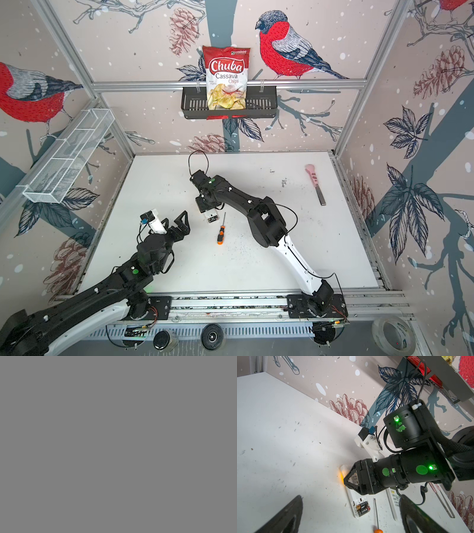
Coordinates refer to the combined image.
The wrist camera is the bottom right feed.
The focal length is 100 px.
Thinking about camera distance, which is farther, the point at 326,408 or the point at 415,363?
the point at 326,408

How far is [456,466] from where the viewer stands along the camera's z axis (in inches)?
5.32

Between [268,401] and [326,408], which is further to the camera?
[326,408]

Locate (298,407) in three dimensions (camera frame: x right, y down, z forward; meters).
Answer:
(-0.232, -0.140, 0.386)

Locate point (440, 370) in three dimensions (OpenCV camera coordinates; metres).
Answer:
(0.279, -0.228, 0.340)

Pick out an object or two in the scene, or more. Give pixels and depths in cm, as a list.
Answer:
- white remote control [351,497]: 25.9 cm
- orange-and-black screwdriver [376,514]: 28.3 cm

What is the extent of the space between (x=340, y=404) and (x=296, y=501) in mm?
537

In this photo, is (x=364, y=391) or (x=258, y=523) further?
(x=364, y=391)

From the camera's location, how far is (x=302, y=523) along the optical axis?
0.183 metres

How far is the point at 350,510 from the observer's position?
9.84 inches

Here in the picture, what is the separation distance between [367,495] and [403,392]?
515mm

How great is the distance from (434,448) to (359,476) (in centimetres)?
13.8

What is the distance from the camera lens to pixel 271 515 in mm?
166

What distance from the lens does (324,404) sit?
547 mm

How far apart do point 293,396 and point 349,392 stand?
10.61 inches

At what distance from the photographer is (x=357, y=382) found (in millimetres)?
498

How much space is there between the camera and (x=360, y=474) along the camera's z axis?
0.703ft

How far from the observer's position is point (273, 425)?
0.273 m
